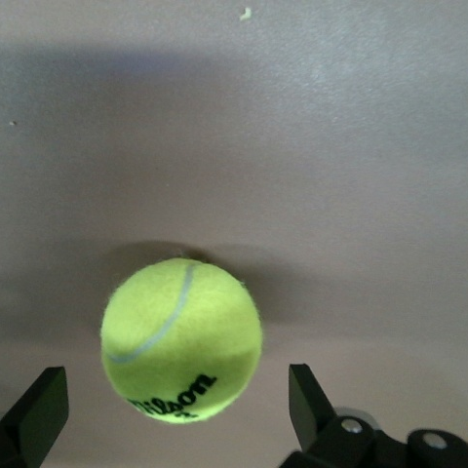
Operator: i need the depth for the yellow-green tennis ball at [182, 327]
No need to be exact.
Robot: 14 cm
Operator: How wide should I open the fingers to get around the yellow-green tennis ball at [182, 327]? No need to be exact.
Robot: 7 cm
